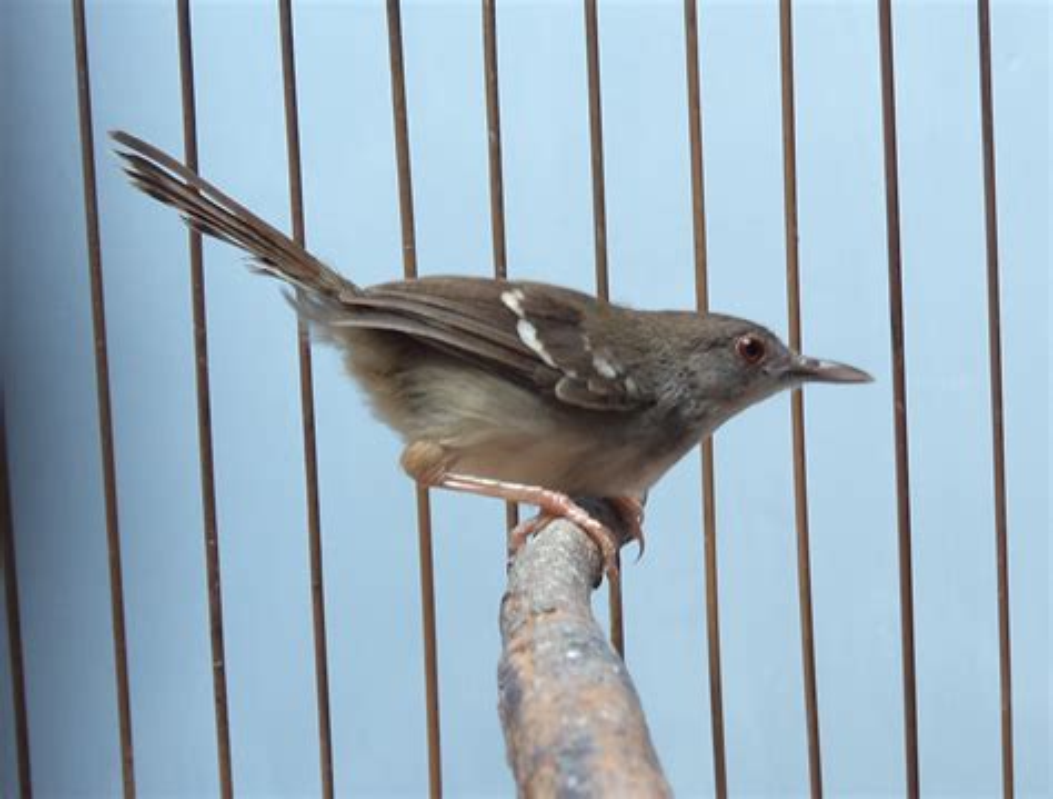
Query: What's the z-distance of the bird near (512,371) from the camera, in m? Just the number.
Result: 0.32
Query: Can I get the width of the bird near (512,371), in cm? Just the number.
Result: 4
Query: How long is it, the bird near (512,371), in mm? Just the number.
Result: 125
